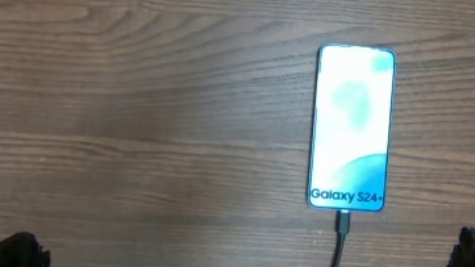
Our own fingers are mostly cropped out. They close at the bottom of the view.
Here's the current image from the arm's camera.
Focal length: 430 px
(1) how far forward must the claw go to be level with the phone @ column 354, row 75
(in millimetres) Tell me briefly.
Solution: Roughly 314 mm ahead of the tips.
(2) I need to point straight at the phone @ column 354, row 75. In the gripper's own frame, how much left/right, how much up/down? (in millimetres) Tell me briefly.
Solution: Shift 98 mm to the right and 82 mm down.
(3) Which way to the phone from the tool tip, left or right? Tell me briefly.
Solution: Right, as far as I can tell.
